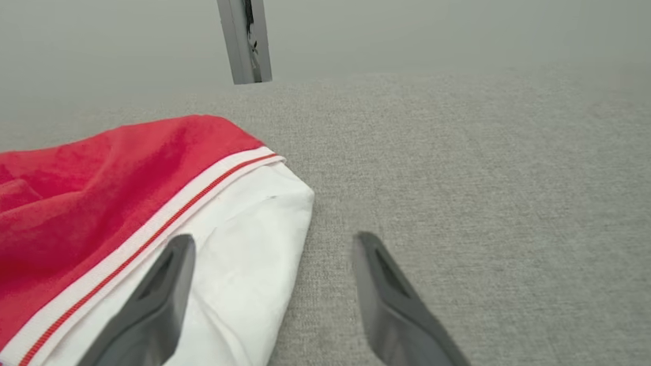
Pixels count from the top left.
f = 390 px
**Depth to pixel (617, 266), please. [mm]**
The distance from the camera to pixel (617, 266) is 174 mm.

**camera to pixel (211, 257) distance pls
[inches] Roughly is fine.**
From the viewpoint of this photo, pixel (211, 257) is 6 in away.

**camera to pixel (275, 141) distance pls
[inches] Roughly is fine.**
From the viewpoint of this photo, pixel (275, 141) is 10 in away.

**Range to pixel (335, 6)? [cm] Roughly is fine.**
The distance from the camera to pixel (335, 6) is 59 cm.

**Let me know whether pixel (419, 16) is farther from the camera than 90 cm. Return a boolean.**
False

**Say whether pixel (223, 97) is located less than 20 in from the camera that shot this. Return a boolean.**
True

